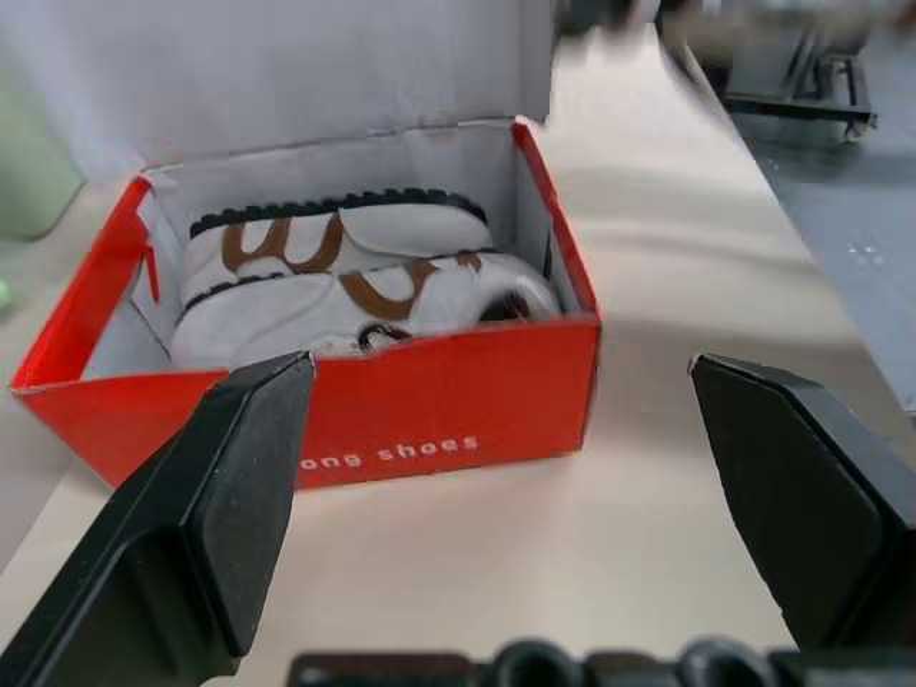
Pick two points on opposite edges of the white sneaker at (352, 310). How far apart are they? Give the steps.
True span ~ 16.3 cm
Edges: (175, 334), (549, 285)
Span in pixels = sqrt((549 - 175)**2 + (334 - 285)**2) = 377 px
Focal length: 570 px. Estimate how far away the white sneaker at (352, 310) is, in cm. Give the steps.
Distance = focal length * true span / span in pixels = 570 * 16.3 / 377 = 24.6 cm
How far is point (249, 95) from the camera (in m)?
0.27
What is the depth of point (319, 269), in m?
0.26
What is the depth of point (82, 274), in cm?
23.1
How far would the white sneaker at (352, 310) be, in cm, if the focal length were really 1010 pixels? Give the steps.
Distance = focal length * true span / span in pixels = 1010 * 16.3 / 377 = 43.7 cm
